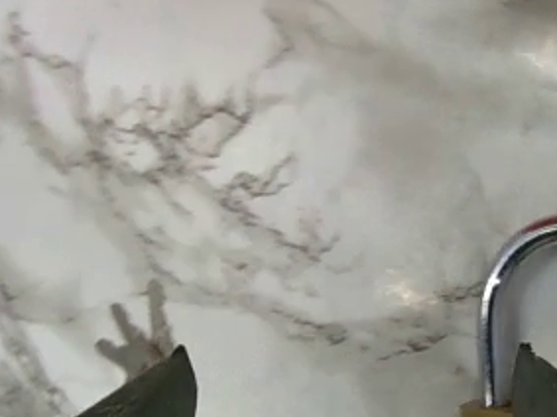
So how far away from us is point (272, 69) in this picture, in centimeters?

approx. 26.3 centimeters

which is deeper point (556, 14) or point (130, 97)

point (130, 97)

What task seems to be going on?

Possibly reaching for a metal object

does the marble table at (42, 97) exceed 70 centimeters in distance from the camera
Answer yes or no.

no

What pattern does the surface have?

It has dark, branching veins over a pale background, like marble.

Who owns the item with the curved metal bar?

Can't tell from the photo

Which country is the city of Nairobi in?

Nairobi is in Kenya.

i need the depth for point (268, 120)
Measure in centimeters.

approx. 26.4 centimeters

